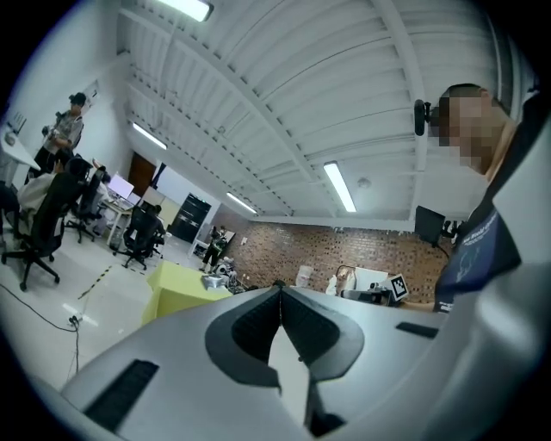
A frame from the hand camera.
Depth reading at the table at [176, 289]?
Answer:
roughly 0.64 m
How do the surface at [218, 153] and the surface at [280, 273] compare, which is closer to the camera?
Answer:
the surface at [218, 153]
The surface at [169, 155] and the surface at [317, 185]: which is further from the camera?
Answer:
the surface at [169, 155]
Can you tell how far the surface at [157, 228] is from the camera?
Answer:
roughly 1.94 m
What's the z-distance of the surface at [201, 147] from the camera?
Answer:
roughly 2.75 m
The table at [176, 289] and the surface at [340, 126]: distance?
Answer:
roughly 2.30 m
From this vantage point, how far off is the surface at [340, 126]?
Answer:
roughly 1.37 m
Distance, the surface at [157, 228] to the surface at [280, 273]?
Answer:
roughly 3.00 m
